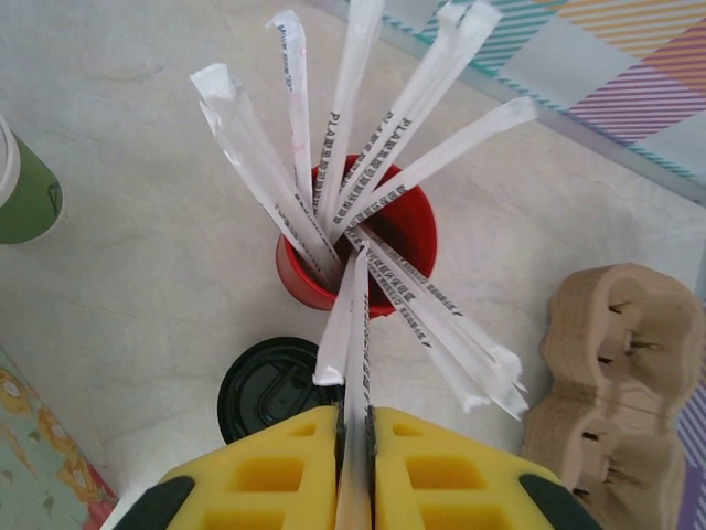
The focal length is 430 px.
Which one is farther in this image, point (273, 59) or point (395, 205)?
point (273, 59)

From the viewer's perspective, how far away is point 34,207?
0.911 ft

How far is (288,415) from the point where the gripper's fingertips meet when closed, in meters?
0.231

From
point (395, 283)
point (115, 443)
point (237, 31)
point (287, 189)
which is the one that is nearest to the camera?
point (287, 189)

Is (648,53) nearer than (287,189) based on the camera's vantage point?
No

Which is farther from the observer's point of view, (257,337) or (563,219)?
(563,219)

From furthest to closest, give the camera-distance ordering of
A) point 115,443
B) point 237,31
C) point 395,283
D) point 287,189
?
point 237,31, point 115,443, point 395,283, point 287,189

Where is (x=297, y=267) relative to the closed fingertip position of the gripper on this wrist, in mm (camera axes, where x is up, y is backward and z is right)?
(34, -166, -32)

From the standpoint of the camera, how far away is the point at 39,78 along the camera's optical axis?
0.337 metres

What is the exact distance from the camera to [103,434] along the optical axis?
0.320 m

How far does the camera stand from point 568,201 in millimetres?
435

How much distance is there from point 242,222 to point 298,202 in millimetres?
151

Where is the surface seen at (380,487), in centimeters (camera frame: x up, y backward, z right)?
(-3.1, -6.1, 0.5)

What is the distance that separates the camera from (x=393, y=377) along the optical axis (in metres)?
0.374

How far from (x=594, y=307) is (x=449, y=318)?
0.165 metres

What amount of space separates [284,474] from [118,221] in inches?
12.78

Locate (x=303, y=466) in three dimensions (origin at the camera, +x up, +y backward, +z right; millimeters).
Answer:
(-31, -67, -7)

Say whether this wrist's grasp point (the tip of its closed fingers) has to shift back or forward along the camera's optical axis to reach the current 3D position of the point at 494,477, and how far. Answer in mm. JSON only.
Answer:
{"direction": "back", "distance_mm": 31}

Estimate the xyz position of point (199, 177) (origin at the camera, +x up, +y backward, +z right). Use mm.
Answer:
(73, -356, -122)

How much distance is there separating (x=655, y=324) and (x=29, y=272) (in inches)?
19.68

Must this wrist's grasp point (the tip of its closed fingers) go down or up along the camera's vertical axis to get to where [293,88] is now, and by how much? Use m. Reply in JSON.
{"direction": "up", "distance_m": 0.115}

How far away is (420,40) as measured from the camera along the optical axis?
0.434 meters

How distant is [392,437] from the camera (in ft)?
0.244

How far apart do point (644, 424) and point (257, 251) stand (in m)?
0.328

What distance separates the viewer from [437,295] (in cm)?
24.0

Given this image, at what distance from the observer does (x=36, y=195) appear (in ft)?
0.903

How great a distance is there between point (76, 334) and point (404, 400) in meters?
0.266
